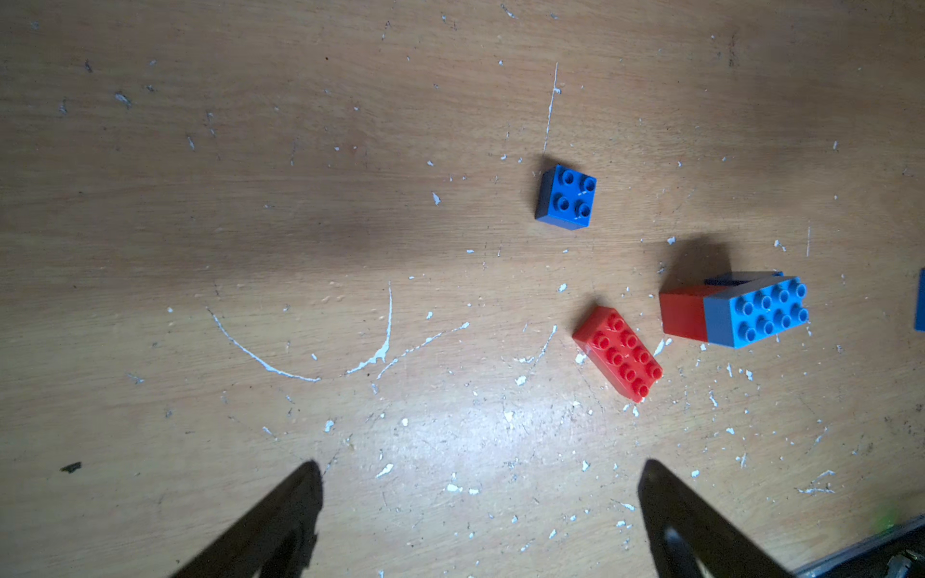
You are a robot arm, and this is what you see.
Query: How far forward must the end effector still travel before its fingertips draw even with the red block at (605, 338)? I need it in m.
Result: 0.128 m
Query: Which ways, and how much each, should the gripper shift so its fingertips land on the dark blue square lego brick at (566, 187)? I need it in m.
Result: 0.066 m to the right / 0.047 m up / 0.161 m forward
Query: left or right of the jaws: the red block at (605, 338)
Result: Right
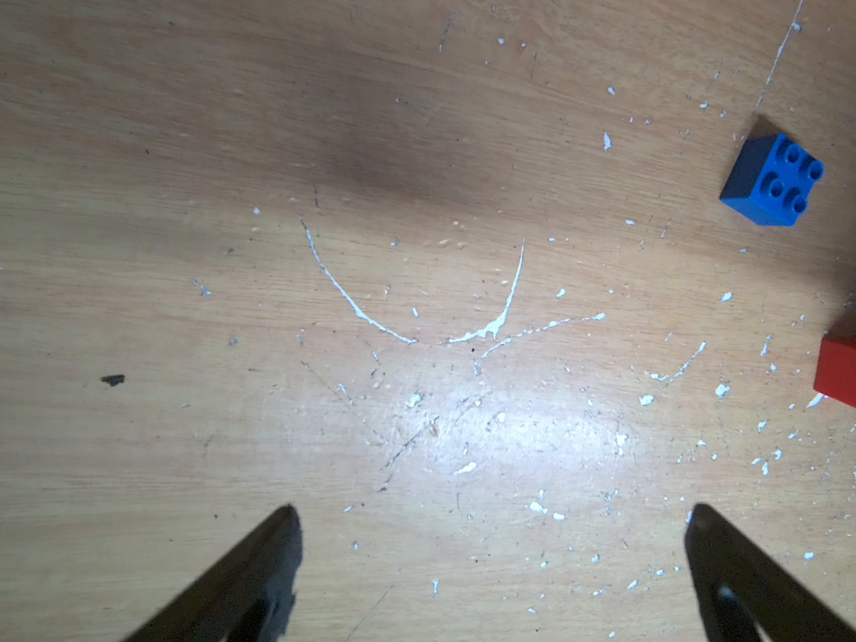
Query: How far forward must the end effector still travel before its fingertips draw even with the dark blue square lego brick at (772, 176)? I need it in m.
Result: 0.132 m
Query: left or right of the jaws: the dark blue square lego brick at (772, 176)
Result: Right
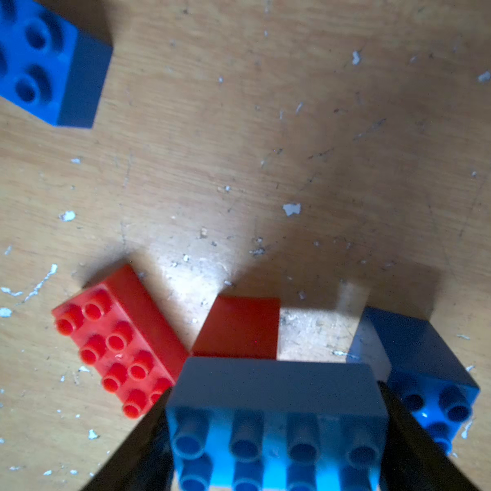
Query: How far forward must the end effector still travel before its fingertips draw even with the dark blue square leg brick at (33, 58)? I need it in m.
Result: 0.044 m
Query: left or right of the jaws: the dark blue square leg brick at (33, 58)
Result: Left
